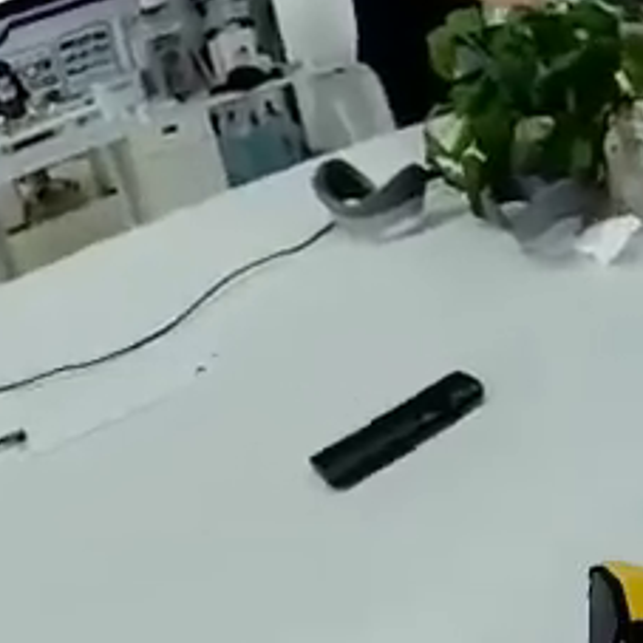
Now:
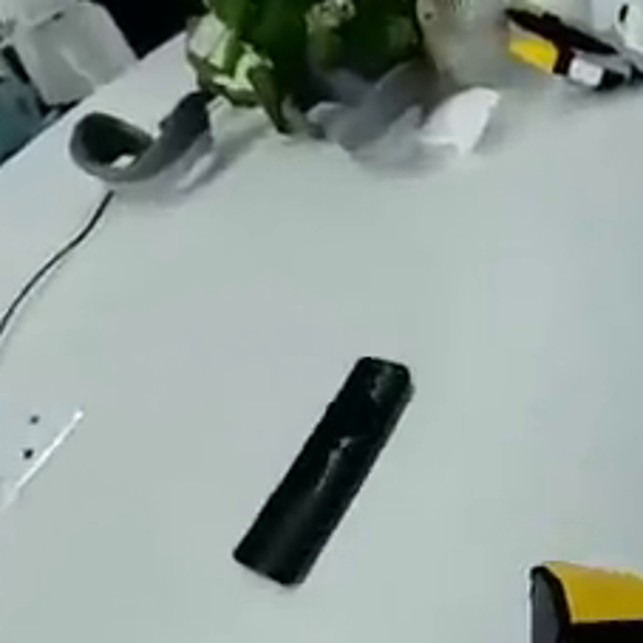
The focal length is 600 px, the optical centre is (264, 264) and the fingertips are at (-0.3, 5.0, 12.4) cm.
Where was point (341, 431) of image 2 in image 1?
[424, 409]
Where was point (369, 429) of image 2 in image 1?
[442, 413]
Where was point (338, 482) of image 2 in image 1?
[403, 438]
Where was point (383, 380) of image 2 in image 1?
[465, 390]
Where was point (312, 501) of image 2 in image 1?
[382, 444]
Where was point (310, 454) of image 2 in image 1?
[394, 415]
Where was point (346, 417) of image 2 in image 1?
[430, 402]
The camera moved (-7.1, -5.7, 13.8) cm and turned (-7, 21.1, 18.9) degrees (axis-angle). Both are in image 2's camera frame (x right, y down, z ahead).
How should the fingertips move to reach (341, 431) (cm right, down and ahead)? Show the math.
In image 1: (424, 409)
Lens distortion: small
Corrected for the turn = (424, 409) rotated by (7, -21.1, -18.9) degrees = (226, 309)
Parallax in y = 309 - 431 = -122 px
Pixels from centre = 309 - 264 = 45 px
Depth = (focal length × move down - pixels from centre × move ahead) / parallax = (600 × (-5.7) - 45 × 13.8) / (-122) = (-3420 - 621) / (-122) = -4041 / (-122) = 33.1 cm
Right of the camera ≈ 4.4 cm
Down from the camera ≈ 9.5 cm
Offset = (right, down, depth) - fingertips = (4.4, 9.5, 33.1) - (-0.3, 5.0, 12.4) = (4.7, 4.5, 20.7) cm
Would the fingertips close on that exact spot? no
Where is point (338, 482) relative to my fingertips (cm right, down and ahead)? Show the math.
In image 1: (403, 438)
Lens distortion: small
Corrected for the turn = (403, 438) rotated by (7, -21.1, -18.9) degrees = (217, 342)
Parallax in y = 342 - 482 = -140 px
Pixels from centre = 342 - 264 = 78 px
Depth = (focal length × move down - pixels from centre × move ahead) / parallax = (600 × (-5.7) - 78 × 13.8) / (-140) = (-3420 - 1076.4) / (-140) = -4496.4 / (-140) = 32.1 cm
Right of the camera ≈ 4.2 cm
Down from the camera ≈ 12.3 cm
Offset = (right, down, depth) - fingertips = (4.2, 12.3, 32.1) - (-0.3, 5.0, 12.4) = (4.5, 7.3, 19.7) cm
Would the fingertips close on that exact spot? no
